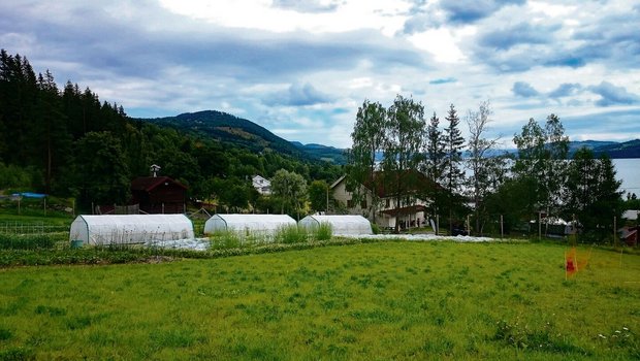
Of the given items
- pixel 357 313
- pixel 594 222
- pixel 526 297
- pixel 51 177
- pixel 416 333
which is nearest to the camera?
pixel 416 333

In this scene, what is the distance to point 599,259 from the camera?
1019 inches

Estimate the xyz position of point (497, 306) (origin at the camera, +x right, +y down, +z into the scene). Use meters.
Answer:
(4.58, 3.27, 12.59)

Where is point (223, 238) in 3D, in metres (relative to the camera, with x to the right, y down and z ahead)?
(-5.59, 3.38, 28.19)

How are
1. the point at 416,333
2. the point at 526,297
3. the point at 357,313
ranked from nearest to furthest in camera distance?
1. the point at 416,333
2. the point at 357,313
3. the point at 526,297

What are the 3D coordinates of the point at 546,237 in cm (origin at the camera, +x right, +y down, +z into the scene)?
(2129, 538, 4575)

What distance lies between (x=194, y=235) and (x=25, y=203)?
91.0ft

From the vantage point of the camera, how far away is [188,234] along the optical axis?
3541 centimetres

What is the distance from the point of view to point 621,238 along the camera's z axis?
53.2 meters

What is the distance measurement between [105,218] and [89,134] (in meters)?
29.4

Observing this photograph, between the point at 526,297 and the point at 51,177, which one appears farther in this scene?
the point at 51,177

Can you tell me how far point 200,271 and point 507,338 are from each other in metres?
12.1

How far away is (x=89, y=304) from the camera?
12.2 metres

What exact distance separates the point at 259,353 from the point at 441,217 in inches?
1863

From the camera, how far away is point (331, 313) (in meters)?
11.6

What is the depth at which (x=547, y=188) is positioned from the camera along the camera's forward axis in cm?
5031

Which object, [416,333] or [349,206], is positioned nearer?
[416,333]

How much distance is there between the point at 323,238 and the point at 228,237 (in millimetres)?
8777

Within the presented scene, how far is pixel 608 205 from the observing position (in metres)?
45.0

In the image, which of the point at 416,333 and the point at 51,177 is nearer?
the point at 416,333

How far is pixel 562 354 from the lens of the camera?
27.9 feet

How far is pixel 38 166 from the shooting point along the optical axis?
68.7 meters

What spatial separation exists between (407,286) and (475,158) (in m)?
37.7
